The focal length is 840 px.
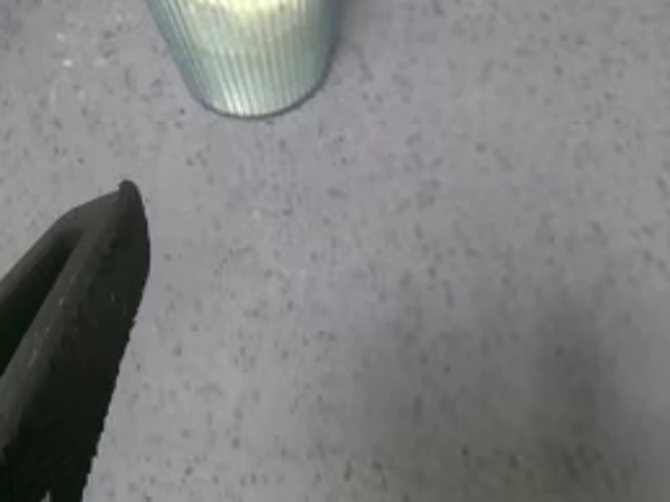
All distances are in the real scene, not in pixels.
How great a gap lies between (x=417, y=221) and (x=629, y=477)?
5.31 inches

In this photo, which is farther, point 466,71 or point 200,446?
point 466,71

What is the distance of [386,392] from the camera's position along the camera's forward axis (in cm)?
33.1

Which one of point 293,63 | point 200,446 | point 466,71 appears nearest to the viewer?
point 200,446

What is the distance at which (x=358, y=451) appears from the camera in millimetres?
322

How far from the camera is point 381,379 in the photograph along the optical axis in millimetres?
334

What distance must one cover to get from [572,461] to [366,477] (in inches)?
3.12

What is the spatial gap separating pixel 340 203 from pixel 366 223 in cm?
1.5

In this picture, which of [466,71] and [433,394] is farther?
[466,71]

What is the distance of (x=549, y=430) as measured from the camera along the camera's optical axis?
1.050 feet

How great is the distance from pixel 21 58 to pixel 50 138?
5.1cm

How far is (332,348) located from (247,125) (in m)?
0.115

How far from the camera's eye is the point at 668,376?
0.326 metres

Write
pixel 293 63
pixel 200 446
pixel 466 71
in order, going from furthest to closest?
pixel 466 71 > pixel 293 63 > pixel 200 446

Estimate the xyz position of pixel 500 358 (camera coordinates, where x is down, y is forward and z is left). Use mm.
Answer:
(43, 334, -67)

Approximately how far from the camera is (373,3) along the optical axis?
0.416 m

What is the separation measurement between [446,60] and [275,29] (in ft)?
0.333

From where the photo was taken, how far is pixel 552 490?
1.020ft

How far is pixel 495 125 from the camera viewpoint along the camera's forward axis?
38.2 centimetres

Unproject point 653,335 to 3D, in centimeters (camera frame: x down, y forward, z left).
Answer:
(3.4, 33.4, -13.0)

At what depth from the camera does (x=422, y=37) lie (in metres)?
0.406

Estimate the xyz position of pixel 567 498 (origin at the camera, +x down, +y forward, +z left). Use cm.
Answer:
(9.3, 30.9, -8.8)
